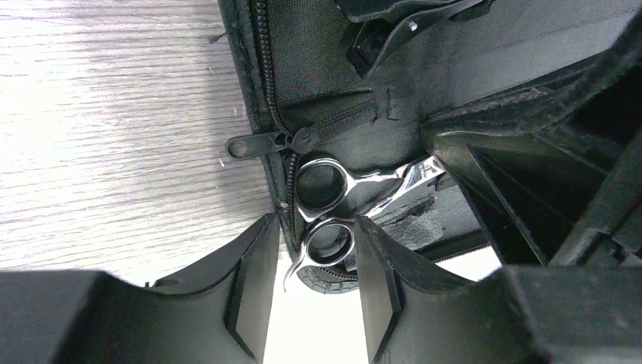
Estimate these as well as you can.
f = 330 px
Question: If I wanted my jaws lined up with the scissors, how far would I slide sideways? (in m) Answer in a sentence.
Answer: My estimate is 0.051 meters right.

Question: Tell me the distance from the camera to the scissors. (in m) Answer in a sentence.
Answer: I'd say 0.156 meters.

